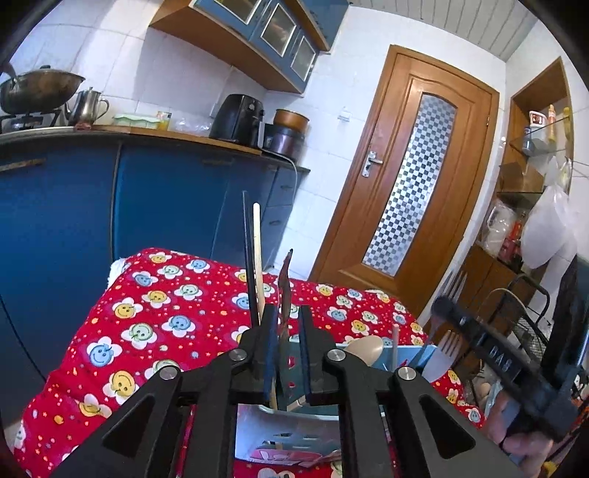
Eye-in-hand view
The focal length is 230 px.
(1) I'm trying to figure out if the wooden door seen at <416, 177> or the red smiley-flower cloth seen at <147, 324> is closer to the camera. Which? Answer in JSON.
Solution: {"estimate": "red smiley-flower cloth"}
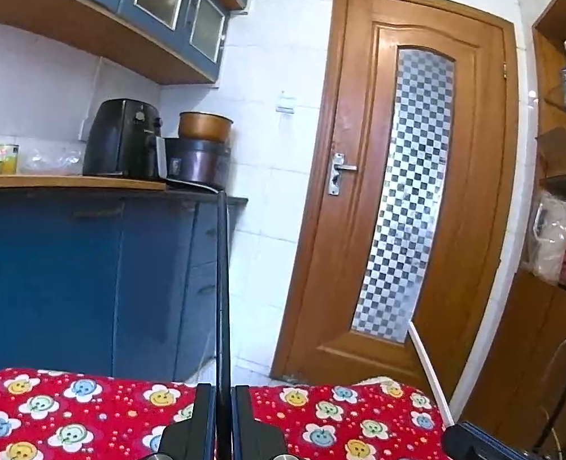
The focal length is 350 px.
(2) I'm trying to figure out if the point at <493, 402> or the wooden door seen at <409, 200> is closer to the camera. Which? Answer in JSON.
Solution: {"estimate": "point at <493, 402>"}
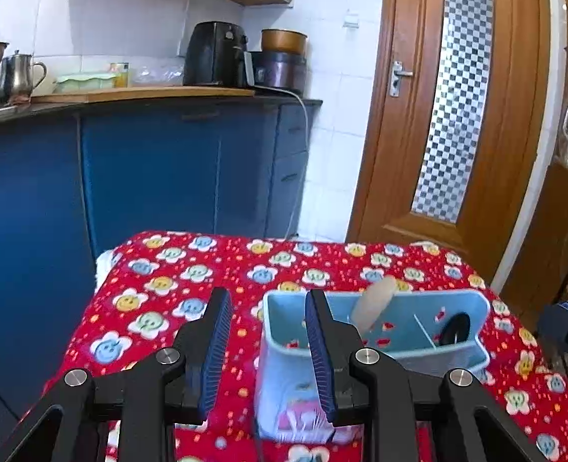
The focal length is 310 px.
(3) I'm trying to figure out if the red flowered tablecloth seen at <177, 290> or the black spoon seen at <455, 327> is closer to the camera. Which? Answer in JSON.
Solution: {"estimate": "black spoon"}
